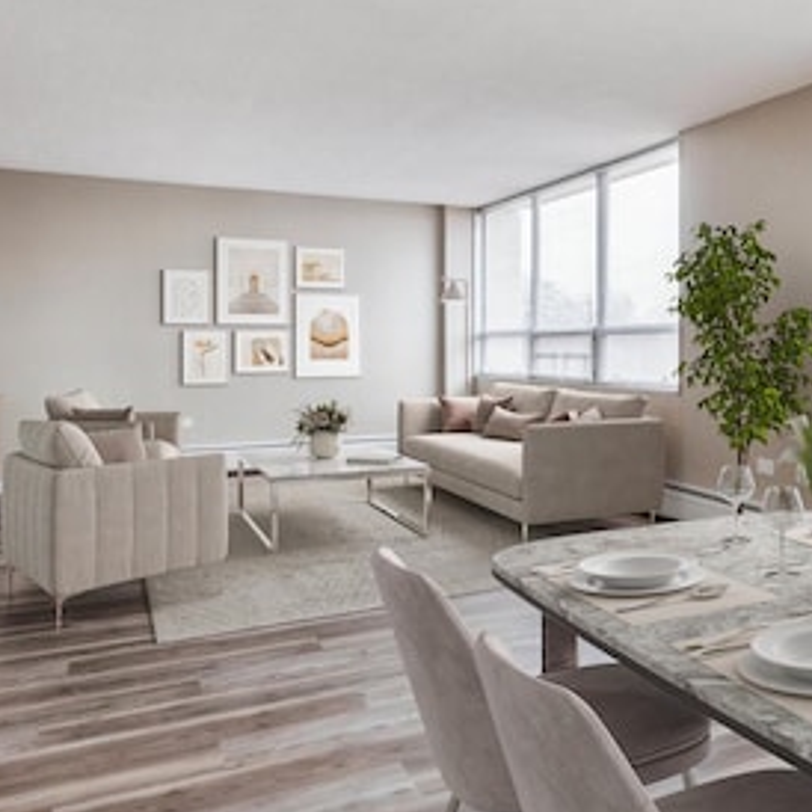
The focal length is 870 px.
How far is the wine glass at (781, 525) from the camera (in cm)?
195.6
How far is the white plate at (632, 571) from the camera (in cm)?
181.2
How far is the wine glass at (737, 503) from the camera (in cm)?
206.8
